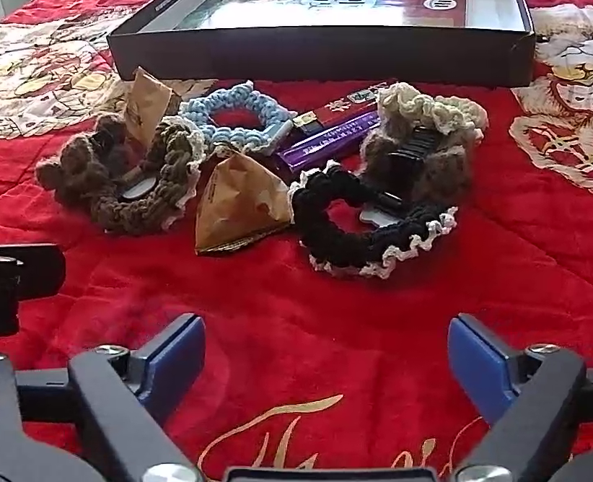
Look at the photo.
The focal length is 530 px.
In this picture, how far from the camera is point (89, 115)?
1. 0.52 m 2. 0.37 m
2
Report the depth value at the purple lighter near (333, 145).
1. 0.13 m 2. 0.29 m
2
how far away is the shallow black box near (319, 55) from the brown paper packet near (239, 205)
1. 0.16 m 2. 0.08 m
1
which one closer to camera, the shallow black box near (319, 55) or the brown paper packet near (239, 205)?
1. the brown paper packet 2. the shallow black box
1
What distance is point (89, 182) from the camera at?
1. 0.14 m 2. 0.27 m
2
